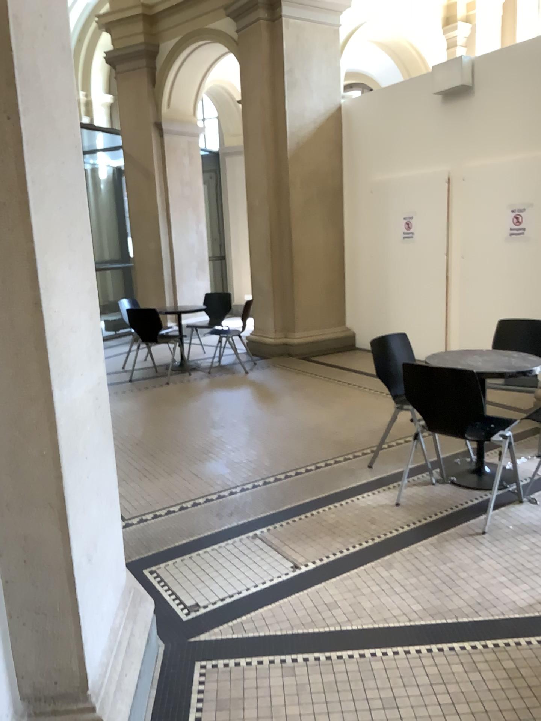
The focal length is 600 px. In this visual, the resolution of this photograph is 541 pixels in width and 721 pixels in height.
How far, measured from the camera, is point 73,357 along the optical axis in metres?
1.66

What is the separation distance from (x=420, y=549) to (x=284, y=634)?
0.86 meters

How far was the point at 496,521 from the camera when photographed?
10.1ft

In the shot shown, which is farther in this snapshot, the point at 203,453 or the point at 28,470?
the point at 203,453

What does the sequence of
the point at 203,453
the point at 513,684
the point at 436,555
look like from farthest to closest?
the point at 203,453 → the point at 436,555 → the point at 513,684

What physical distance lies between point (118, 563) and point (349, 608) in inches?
37.5

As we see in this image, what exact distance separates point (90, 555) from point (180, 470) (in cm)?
224

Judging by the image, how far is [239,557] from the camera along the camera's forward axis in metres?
2.83

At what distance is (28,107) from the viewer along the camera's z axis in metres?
1.40

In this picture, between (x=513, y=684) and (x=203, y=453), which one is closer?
(x=513, y=684)

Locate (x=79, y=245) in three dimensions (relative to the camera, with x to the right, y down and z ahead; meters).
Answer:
(-0.56, -0.33, 1.77)

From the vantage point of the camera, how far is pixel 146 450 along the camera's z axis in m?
4.38

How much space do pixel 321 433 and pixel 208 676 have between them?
2577 mm

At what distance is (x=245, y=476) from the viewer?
382cm

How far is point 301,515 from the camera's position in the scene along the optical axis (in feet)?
10.6

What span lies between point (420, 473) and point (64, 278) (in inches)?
106

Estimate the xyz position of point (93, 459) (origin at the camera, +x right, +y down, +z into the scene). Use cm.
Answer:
(-54, 30, 182)

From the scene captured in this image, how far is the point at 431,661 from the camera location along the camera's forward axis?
6.87 feet

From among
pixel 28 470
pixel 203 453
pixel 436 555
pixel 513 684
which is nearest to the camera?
pixel 28 470

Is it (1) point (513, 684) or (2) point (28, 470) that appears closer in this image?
(2) point (28, 470)

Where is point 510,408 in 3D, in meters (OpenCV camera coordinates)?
(1.32, 0.28, 3.33)

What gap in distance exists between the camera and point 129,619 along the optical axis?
200cm

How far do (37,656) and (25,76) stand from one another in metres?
1.45
